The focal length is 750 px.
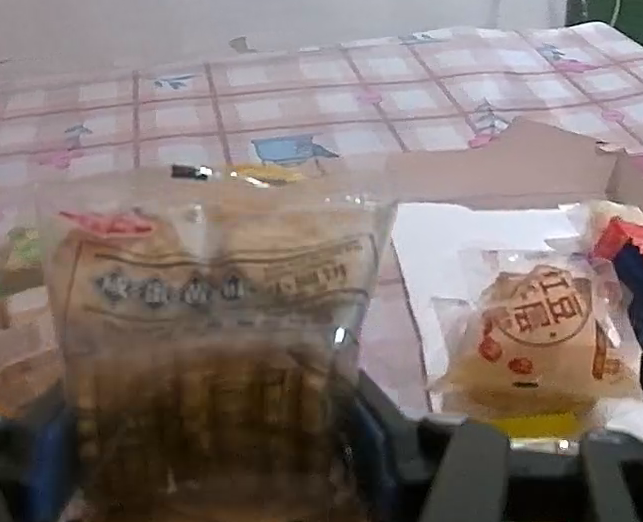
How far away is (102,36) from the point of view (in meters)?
1.081

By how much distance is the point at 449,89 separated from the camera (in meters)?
0.612

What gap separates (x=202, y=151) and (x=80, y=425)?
1.389ft

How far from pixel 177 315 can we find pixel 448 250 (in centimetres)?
32.0

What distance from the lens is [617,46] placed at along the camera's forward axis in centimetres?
69.2

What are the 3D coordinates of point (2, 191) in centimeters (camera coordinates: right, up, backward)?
(-21.3, 4.5, -46.9)

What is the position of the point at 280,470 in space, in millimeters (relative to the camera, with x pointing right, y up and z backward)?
(-6, -34, -117)

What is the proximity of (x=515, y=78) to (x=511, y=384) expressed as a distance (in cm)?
39.7

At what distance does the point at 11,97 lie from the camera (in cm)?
59.4

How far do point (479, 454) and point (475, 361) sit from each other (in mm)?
222

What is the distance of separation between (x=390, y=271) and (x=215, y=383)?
305 millimetres

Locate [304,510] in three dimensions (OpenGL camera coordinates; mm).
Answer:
(-2, -40, -116)

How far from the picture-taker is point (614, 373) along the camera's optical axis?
29.9 cm

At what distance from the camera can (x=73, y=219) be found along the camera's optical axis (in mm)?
136

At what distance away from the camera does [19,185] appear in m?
0.476

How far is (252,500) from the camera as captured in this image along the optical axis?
0.115 meters

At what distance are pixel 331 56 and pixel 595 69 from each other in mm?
248

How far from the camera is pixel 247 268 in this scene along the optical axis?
13.3 centimetres
